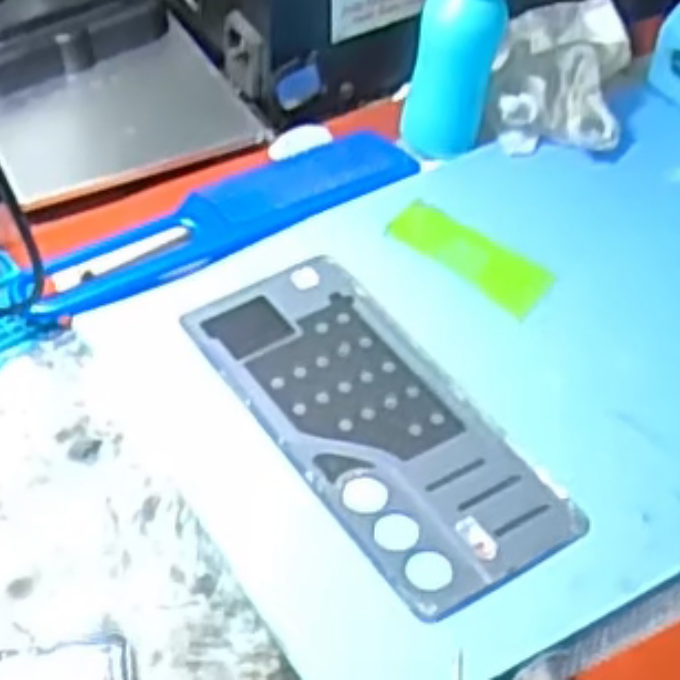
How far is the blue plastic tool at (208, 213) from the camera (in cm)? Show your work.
Edge pixels: (40, 306), (400, 147)
True span across the view: about 16.6 cm
Apparent span = sqrt((400 - 40)^2 + (306 - 147)^2) = 394 px
Focal length: about 1240 px
Depth = focal length * true span / apparent span = 1240 * 16.6 / 394 = 52.2 cm
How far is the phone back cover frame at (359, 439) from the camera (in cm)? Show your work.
Edge pixels: (259, 281), (509, 579)
True span across the view: about 14.1 cm
Apparent span = sqrt((509 - 259)^2 + (579 - 281)^2) = 389 px
Depth = focal length * true span / apparent span = 1240 * 14.1 / 389 = 44.9 cm
